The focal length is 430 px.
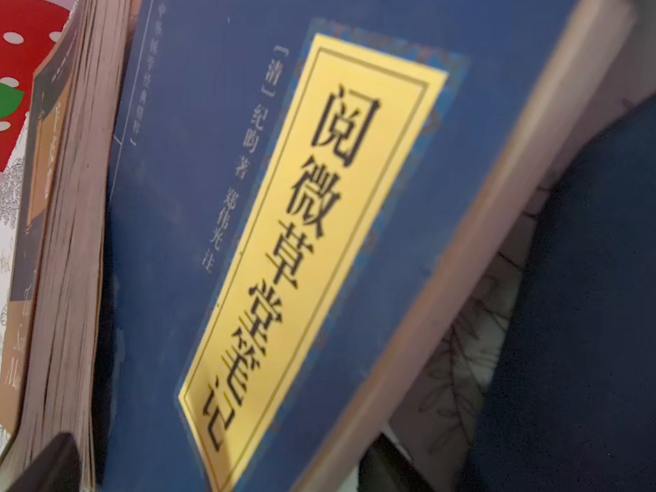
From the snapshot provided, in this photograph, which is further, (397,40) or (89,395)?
(89,395)

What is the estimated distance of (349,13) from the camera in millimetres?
84

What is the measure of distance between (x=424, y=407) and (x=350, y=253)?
0.049 meters

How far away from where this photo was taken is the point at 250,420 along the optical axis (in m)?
0.092

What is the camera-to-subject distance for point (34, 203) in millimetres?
221

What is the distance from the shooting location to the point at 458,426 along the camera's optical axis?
10.6 cm

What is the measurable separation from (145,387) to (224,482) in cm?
4.6

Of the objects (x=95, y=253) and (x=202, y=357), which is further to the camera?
(x=95, y=253)

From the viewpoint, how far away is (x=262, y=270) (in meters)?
0.095

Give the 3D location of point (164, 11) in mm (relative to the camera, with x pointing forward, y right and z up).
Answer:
(144, -60, 81)

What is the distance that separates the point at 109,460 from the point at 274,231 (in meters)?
0.107

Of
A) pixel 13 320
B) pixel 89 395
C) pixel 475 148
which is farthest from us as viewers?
pixel 13 320

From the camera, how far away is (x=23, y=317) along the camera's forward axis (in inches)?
8.01

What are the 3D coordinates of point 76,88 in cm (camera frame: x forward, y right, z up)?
(16.6, -11.0, 6.5)

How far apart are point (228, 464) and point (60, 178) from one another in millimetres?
134

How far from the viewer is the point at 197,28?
12.7cm

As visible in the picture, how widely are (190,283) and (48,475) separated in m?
0.055

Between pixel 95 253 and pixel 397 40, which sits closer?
pixel 397 40

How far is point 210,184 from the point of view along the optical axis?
114 mm

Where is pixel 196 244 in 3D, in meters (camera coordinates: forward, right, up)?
(0.116, -0.037, 0.000)

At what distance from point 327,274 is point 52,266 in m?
0.139

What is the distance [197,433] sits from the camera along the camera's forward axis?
0.346 feet

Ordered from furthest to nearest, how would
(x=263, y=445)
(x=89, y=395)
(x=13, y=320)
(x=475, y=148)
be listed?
(x=13, y=320)
(x=89, y=395)
(x=263, y=445)
(x=475, y=148)
